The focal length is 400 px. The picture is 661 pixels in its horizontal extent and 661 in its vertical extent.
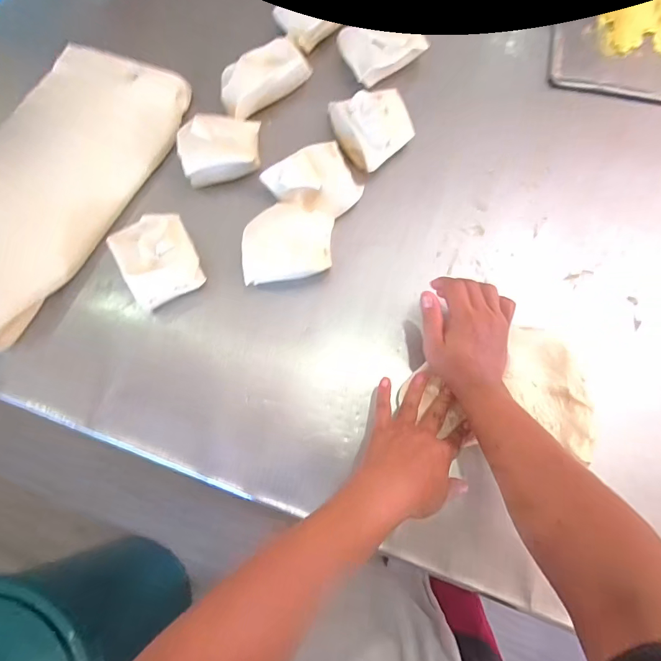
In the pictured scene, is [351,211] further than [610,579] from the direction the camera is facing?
Yes

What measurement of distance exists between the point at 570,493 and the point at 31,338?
1.970 feet

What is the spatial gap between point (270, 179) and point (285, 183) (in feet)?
0.083

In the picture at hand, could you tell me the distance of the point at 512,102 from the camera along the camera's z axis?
1.976ft

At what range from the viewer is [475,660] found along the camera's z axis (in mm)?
478

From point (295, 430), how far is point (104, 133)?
47.4cm

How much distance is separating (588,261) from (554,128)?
21.9cm

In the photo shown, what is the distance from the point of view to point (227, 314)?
50.2cm

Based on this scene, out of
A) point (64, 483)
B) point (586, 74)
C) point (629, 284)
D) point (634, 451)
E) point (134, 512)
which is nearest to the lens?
point (634, 451)

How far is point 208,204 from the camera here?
0.583 m

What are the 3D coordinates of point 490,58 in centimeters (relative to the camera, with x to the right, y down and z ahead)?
(25.0, -42.5, 62.5)

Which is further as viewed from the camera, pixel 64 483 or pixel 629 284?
pixel 64 483

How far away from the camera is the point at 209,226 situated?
56.4 centimetres

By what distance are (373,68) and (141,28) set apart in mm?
458

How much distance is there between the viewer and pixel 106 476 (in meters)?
1.258

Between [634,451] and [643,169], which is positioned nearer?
[634,451]

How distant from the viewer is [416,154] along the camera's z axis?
0.554 m

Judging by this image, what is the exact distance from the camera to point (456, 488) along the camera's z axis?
413 millimetres

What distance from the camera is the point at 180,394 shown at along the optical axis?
47.9 cm

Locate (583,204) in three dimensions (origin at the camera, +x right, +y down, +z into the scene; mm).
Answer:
(348, -173, 551)

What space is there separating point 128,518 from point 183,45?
52.03 inches

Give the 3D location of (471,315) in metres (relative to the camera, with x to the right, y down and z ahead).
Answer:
(0.146, -0.015, 0.412)

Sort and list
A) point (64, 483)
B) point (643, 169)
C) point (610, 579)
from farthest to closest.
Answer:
point (64, 483)
point (643, 169)
point (610, 579)
